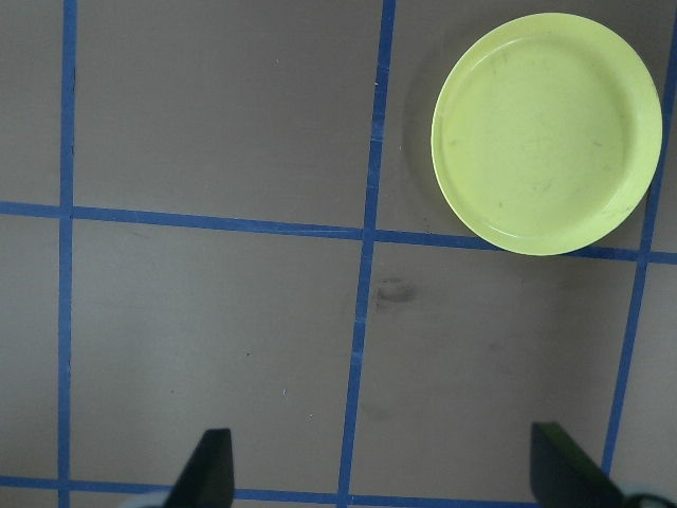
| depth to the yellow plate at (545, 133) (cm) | 39.4 |
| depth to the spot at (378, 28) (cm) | 38.0 |
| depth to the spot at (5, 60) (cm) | 37.2 |
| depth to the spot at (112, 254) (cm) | 39.7 |
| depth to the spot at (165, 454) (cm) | 42.4 |
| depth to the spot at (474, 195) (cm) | 39.8 |
